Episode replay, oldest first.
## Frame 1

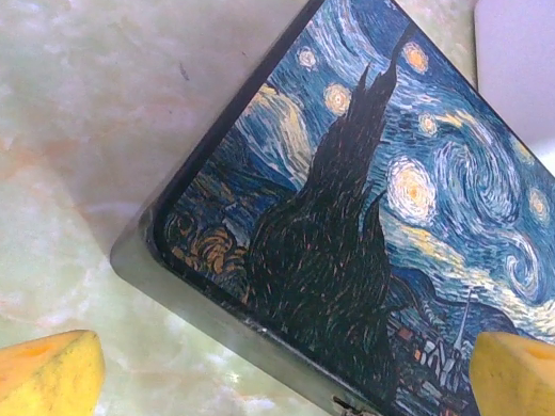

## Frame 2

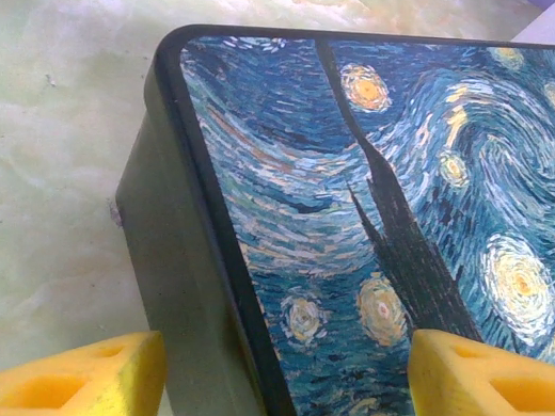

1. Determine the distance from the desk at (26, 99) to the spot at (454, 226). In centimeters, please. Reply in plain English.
Just about 16.0cm.
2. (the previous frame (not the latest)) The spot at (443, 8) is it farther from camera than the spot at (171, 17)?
Yes
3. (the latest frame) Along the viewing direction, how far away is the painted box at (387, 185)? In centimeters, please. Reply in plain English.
Roughly 11.2cm.
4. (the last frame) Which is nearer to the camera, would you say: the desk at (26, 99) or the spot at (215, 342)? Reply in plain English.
The spot at (215, 342).
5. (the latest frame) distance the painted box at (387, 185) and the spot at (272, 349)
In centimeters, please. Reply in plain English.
I get 5.4cm.
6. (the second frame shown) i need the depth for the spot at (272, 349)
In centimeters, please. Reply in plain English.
About 8.3cm from the camera.
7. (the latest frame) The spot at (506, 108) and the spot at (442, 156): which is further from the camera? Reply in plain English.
The spot at (506, 108) is more distant.
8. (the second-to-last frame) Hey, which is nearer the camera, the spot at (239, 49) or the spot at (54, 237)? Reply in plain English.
It's the spot at (54, 237).
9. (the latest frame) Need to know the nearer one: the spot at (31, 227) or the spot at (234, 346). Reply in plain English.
Going with the spot at (234, 346).
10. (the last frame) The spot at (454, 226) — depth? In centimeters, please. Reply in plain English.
It's 11.8cm away.
